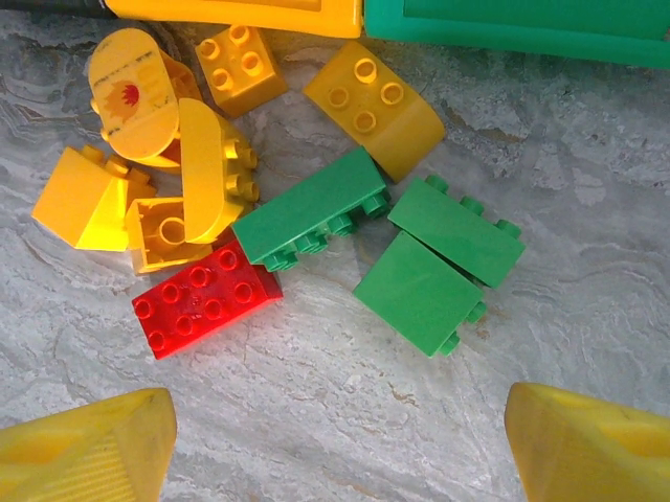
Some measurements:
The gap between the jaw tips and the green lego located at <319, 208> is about 9cm.
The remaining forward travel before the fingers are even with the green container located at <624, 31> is 9cm.
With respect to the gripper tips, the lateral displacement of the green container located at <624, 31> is 10cm right.
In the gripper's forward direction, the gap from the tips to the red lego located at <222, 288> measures 9cm.
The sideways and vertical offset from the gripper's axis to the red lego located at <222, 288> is 5cm left and 2cm down.
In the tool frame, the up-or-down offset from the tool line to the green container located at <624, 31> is 8cm up.
